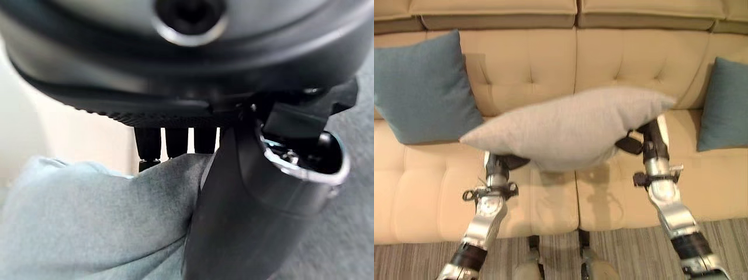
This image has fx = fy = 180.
Input: Pixel (296, 243) and pixel (138, 232): which of them is farther from the lens?
[A] pixel (138, 232)
[B] pixel (296, 243)
Output: A
Input: Depth estimate for pixel (233, 222), please.
[A] 6.9 cm
[B] 26.7 cm
[C] 13.6 cm
Output: A
Input: Would you say pixel (47, 245) lies more than 16 cm from where the camera is?
[A] Yes
[B] No
Output: B
Input: What is the distance between the camera and pixel (38, 201)?
[A] 43.0 cm
[B] 27.5 cm
[C] 11.3 cm
[D] 17.6 cm
Output: C
